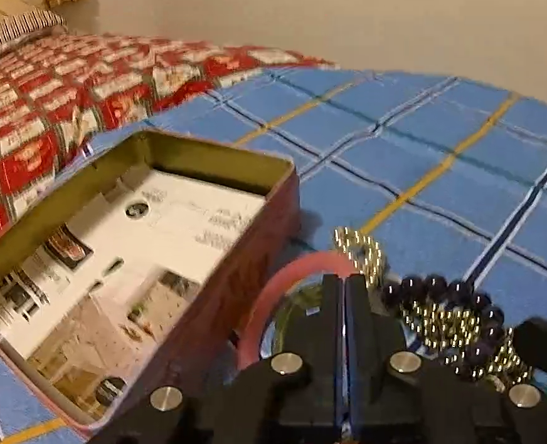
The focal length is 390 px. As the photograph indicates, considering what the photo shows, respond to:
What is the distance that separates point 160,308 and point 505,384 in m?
0.19

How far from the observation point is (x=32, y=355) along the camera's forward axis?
0.19m

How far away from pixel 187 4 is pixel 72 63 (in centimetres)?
136.1

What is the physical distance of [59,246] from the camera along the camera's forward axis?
0.811 ft

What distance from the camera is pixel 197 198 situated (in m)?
0.29

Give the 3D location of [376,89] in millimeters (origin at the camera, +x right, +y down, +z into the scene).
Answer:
(110, -144, 391)

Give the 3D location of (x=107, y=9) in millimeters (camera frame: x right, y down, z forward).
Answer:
(-1074, -1249, 1947)

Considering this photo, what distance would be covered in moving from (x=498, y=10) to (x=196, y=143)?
1151 millimetres

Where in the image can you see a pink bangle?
(271, 294)

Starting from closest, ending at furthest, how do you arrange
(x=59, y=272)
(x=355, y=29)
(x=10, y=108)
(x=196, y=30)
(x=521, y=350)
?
1. (x=521, y=350)
2. (x=59, y=272)
3. (x=10, y=108)
4. (x=355, y=29)
5. (x=196, y=30)

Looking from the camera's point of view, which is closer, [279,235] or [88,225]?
[279,235]

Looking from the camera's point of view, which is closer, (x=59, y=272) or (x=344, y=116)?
(x=59, y=272)

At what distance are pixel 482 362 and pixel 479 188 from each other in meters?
0.16

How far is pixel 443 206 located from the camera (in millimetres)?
254

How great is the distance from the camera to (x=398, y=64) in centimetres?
129.2

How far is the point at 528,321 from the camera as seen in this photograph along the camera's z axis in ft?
0.36

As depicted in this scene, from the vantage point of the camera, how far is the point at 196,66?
53.7 centimetres

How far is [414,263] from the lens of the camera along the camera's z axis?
0.731ft

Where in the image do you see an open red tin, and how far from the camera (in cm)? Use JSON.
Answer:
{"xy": [132, 282], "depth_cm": 23.3}
